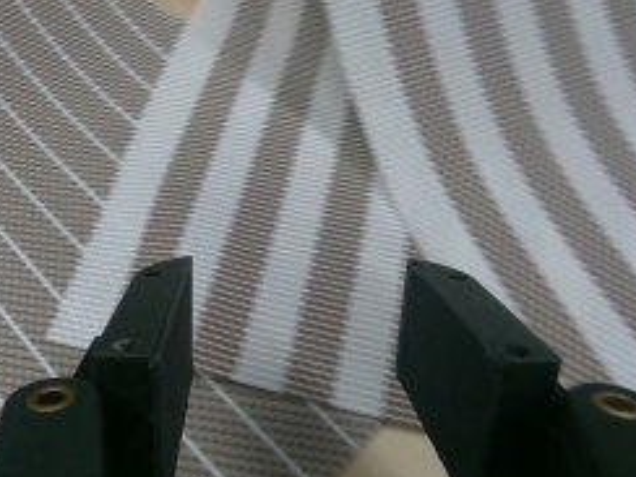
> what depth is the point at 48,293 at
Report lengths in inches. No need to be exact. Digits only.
5
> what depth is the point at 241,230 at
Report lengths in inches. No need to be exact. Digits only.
6
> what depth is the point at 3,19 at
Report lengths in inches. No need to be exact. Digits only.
8
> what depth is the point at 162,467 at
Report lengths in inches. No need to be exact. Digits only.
3
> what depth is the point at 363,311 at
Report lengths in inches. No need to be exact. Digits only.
6
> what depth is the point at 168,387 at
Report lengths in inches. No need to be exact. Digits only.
3
